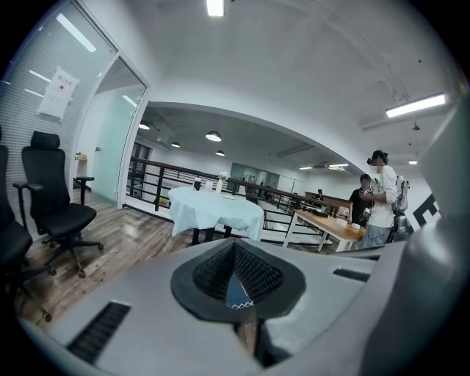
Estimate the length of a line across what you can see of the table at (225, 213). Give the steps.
True span ~ 79.1 cm
Edge pixels: (168, 210), (263, 216)
Span in pixels = sqrt((263 - 168)**2 + (216 - 210)**2) = 95 px
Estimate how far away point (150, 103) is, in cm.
158.3
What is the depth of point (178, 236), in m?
1.448
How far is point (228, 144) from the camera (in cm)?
585.0
